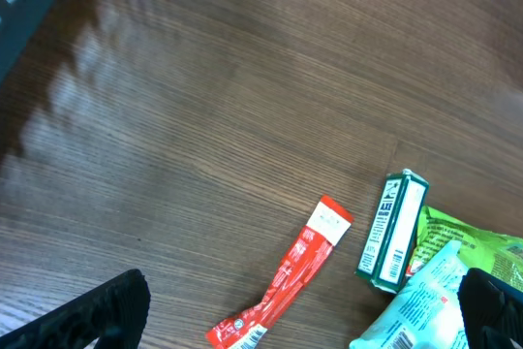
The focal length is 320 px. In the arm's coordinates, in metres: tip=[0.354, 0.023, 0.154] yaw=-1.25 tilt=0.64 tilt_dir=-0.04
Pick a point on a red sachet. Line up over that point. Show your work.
Red sachet: pixel (239, 331)
Spot straight below the gripper: (250, 243)
Offset right in the picture ≈ -0.007 m
Offset up in the picture ≈ -0.065 m
Picture right, in the arm's axes = (cos(yaw), sin(yaw)) = (cos(-1.25), sin(-1.25)) = (0.315, -0.949)
Picture up, in the arm's axes = (-sin(yaw), cos(yaw)) = (0.949, 0.315)
Move = offset right × picture right + offset up × picture up = -0.007 × (0.315, -0.949) + (-0.065) × (0.949, 0.315) = (-0.064, -0.014) m
Goal = tip + move = (0.354, 0.023) + (-0.064, -0.014) = (0.290, 0.009) m
Length of the move = √((-0.064)² + (-0.014)²) = 0.066 m
Lined up before the move (within 0.02 m)? 0.066 ≥ 0.02, so no
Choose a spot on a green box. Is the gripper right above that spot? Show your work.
Green box: pixel (392, 237)
Spot straight below the gripper: (250, 243)
Offset right in the picture ≈ 0.110 m
Offset up in the picture ≈ 0.007 m
Picture right, in the arm's axes = (cos(yaw), sin(yaw)) = (cos(-1.25), sin(-1.25)) = (0.315, -0.949)
Picture up, in the arm's axes = (-sin(yaw), cos(yaw)) = (0.949, 0.315)
Move = offset right × picture right + offset up × picture up = 0.110 × (0.315, -0.949) + 0.007 × (0.949, 0.315) = (0.041, -0.102) m
Goal = tip + move = (0.354, 0.023) + (0.041, -0.102) = (0.395, -0.079) m
Length of the move = √(0.041² + (-0.102)²) = 0.110 m
Lined up (within 0.02 m)? 0.110 ≥ 0.02, so no
